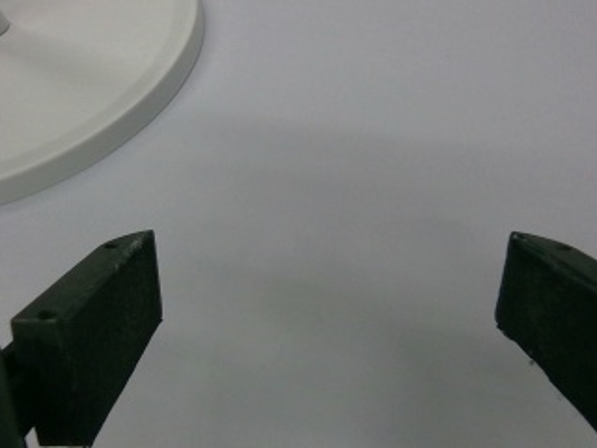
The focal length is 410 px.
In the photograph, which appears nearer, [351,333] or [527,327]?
[527,327]

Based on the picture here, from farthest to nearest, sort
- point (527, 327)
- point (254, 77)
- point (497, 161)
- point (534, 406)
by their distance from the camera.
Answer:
point (254, 77), point (497, 161), point (534, 406), point (527, 327)

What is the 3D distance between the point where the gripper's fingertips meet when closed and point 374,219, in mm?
35

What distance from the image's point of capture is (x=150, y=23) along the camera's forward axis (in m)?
0.189

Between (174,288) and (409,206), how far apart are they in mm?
85

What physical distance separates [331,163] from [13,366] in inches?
4.63

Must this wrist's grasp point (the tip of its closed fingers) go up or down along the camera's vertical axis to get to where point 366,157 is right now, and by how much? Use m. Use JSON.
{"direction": "up", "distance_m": 0.032}

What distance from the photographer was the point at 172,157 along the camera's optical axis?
0.157 m

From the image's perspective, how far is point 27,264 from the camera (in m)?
0.135

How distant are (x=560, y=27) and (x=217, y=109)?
168 mm

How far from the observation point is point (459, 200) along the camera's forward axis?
14.5 cm

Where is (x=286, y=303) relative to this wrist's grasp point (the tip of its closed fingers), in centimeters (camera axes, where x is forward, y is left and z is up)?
(1.4, 1.1, -1.8)

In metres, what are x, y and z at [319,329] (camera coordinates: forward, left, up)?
(0.122, -0.006, -0.032)

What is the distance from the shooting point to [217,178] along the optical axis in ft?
0.498

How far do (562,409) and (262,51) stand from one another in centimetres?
17.7

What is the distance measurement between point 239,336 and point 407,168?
86mm

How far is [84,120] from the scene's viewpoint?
0.158m

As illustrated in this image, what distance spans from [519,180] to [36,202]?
0.178m

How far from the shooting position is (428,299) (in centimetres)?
12.6

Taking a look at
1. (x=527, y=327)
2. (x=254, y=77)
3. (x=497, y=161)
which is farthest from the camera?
(x=254, y=77)

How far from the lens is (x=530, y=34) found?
19.2cm

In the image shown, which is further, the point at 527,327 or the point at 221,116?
the point at 221,116

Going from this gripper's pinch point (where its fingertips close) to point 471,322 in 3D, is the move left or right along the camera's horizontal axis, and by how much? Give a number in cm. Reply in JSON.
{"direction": "right", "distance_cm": 4.5}

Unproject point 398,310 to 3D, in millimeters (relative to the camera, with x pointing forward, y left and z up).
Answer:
(124, -30, -27)

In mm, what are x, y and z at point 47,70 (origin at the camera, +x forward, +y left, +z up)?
(175, 110, 68)

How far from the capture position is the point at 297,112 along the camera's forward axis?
168 mm

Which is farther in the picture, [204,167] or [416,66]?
[416,66]
